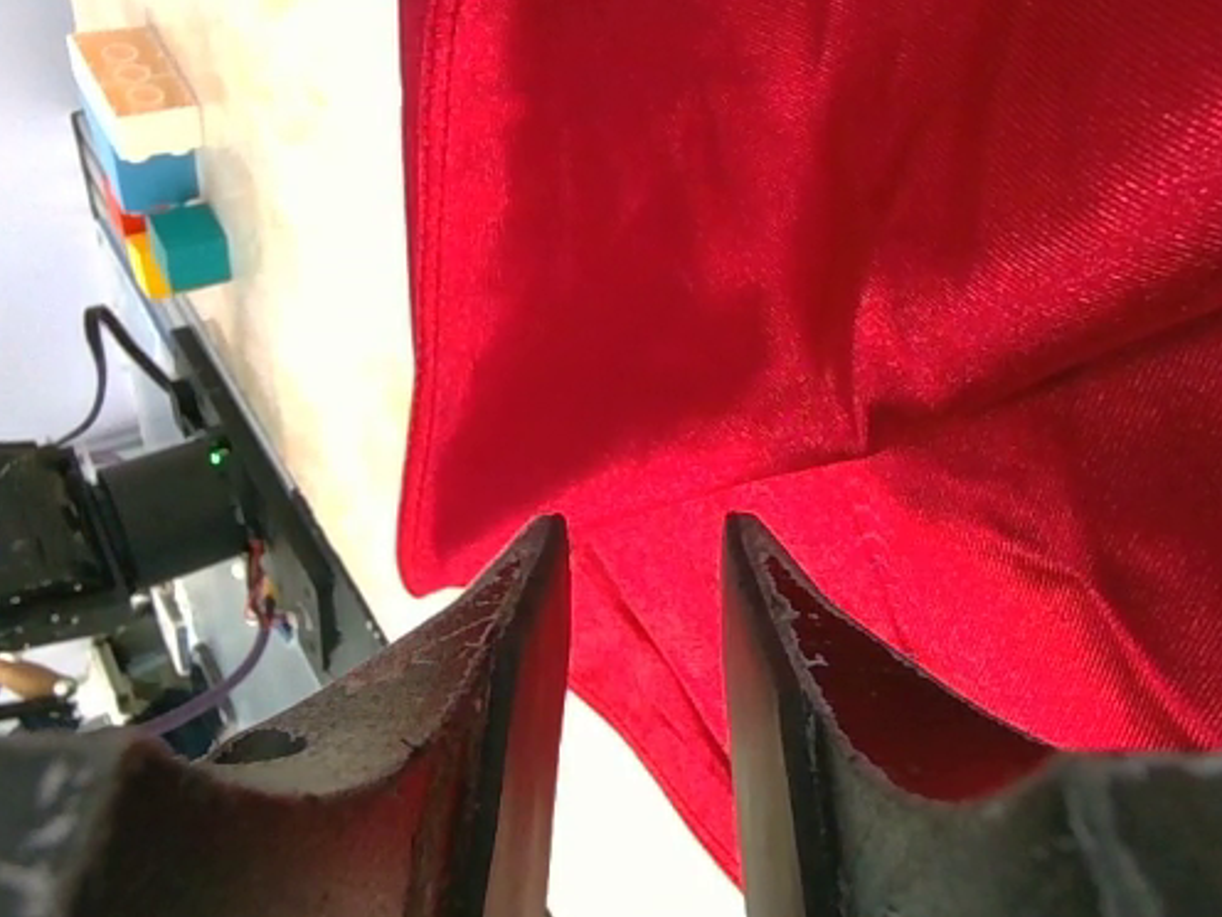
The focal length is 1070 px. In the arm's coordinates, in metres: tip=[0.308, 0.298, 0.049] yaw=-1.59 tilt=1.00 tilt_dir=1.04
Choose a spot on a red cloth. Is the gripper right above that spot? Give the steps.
Red cloth: at (1068, 158)
Going straight down, the gripper lands at: (795, 476)
Gap right in the image ≈ 0.040 m
Gap up in the image ≈ 0.058 m
Image right, in the arm's axes = (cos(yaw), sin(yaw)) = (cos(-1.59), sin(-1.59)) = (-0.019, -1.000)
Image up, in the arm's axes = (-sin(yaw), cos(yaw)) = (1.000, -0.019)
Move = gap right × image right + gap up × image up = 0.040 × (-0.019, -1.000) + 0.058 × (1.000, -0.019) = (0.057, -0.041) m
New position = tip + move = (0.308, 0.298) + (0.057, -0.041) = (0.365, 0.257) m
Length of the move = √(0.057² + (-0.041)²) = 0.070 m
Lined up (within 0.02 m)? 0.070 ≥ 0.02, so no
